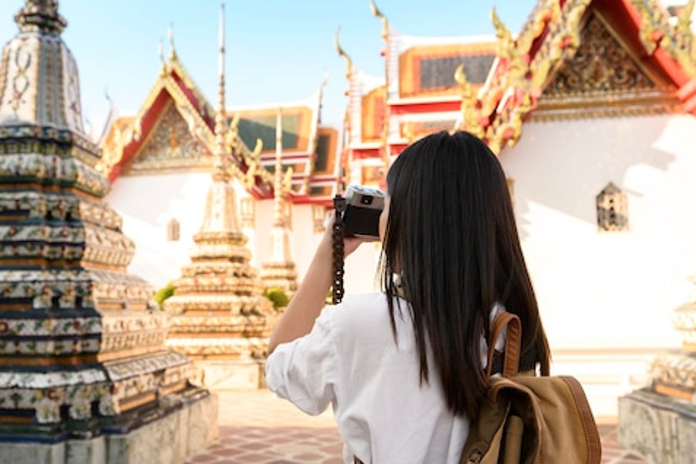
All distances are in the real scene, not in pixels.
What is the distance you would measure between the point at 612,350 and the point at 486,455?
19.1 ft

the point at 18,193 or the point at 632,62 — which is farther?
the point at 632,62

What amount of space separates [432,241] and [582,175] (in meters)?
6.02

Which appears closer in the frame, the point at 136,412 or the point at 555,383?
the point at 555,383

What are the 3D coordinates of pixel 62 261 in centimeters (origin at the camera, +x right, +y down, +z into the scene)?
(-160, 17, 338)

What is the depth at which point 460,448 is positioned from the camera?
1.03m

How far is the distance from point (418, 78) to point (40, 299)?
1195 centimetres

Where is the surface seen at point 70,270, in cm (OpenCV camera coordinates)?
(-154, 21, 337)

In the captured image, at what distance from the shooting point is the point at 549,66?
20.9 feet

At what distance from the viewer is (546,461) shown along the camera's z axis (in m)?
0.94

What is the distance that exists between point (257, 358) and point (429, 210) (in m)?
7.42

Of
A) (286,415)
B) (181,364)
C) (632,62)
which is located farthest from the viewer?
(632,62)

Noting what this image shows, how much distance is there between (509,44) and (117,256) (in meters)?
4.46

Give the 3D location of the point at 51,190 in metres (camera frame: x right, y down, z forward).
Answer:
(-1.75, -0.25, 3.58)

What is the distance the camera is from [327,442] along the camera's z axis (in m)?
4.54

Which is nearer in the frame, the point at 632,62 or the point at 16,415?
the point at 16,415

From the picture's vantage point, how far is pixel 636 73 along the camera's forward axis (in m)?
6.84

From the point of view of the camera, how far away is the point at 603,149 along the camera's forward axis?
669 cm

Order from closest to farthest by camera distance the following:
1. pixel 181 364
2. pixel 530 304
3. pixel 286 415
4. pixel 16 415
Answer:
pixel 530 304 < pixel 16 415 < pixel 181 364 < pixel 286 415

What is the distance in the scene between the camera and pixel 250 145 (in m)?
20.5

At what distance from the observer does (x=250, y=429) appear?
5.03 m

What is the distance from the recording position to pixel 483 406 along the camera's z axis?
3.26ft

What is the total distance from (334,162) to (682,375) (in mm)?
17143
